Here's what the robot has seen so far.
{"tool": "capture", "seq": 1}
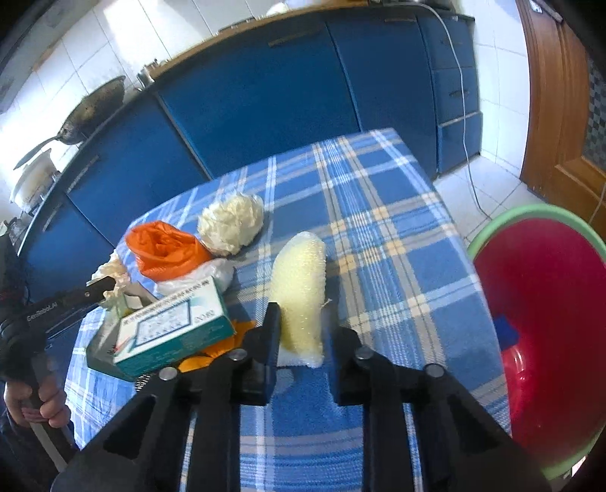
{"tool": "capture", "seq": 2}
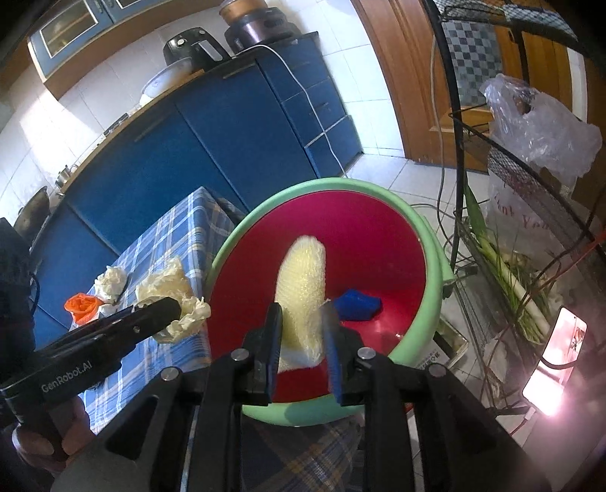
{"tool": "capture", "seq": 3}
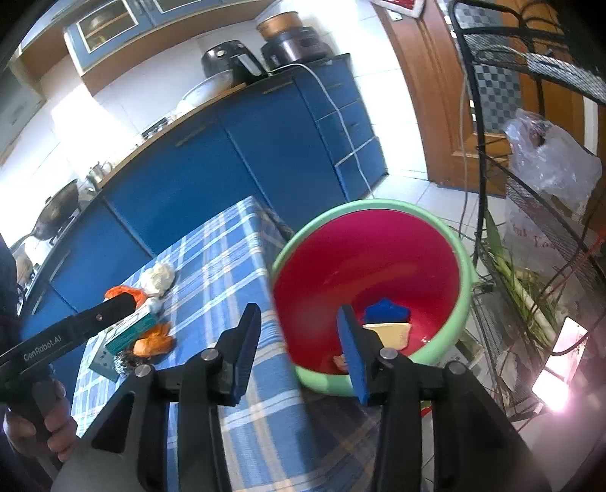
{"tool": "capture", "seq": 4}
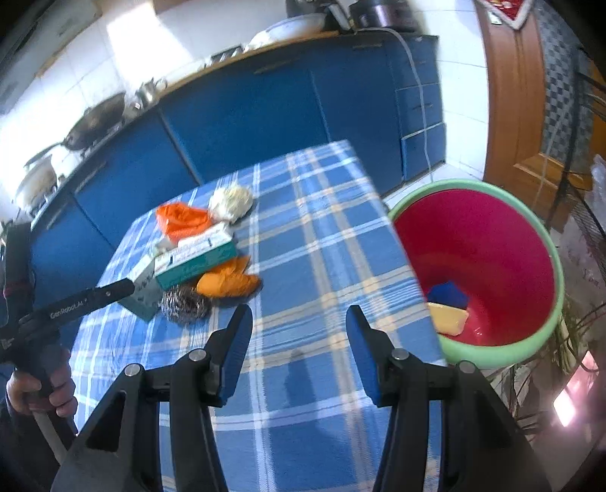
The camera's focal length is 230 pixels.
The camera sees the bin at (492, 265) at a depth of 28.1 cm.
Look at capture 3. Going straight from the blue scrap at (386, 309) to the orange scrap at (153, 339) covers 38.8 cm.
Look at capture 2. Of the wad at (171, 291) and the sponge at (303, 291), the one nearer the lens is the sponge.
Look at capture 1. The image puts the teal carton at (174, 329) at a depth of 12.1 cm.
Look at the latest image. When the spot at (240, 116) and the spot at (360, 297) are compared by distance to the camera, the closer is the spot at (360, 297).
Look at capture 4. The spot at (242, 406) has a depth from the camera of 14.6 cm.
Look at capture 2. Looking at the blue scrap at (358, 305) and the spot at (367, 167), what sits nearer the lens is the blue scrap at (358, 305).
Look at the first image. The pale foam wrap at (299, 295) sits 12.6 cm from the camera.
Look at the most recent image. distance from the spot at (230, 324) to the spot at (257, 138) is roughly 68.4 cm
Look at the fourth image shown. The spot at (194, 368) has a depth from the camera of 6.8 cm.
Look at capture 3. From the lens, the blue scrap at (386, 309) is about 41.1 cm away.
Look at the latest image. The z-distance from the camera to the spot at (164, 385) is 6.3 cm.
